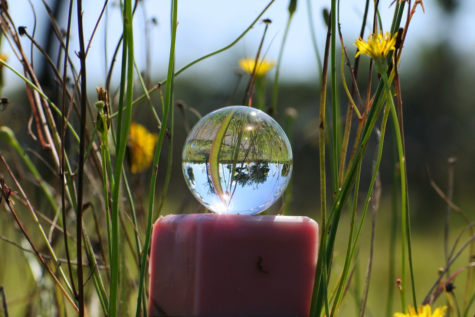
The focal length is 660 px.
the clear crystal ball grip opening: 6cm.
